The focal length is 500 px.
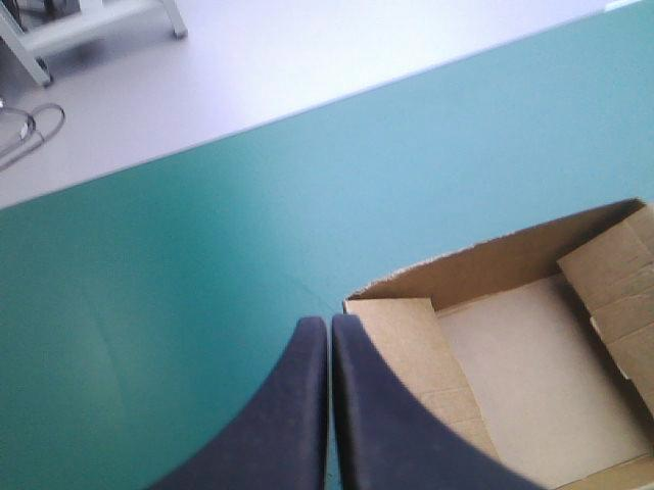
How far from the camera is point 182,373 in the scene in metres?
0.522

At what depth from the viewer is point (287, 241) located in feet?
1.930

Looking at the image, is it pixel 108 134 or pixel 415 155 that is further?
pixel 108 134

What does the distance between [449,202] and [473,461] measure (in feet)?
1.786

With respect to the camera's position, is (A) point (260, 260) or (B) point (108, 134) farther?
(B) point (108, 134)

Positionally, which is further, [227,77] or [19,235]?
[227,77]

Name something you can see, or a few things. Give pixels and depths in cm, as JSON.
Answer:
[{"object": "box", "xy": [532, 336], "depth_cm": 50.3}]

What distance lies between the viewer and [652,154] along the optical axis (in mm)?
592

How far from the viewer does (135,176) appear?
66.8 cm

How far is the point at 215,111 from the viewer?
1135 millimetres

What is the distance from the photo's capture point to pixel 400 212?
59.0cm

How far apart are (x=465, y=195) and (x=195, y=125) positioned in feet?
2.356

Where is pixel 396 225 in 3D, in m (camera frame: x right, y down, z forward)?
(0.085, 0.006, 0.582)

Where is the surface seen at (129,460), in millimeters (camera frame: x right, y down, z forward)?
(-184, 230, 486)

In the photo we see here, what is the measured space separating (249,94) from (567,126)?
28.27 inches

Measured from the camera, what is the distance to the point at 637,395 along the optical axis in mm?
464

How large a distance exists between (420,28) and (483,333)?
0.867m

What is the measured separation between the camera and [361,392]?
0.083 meters
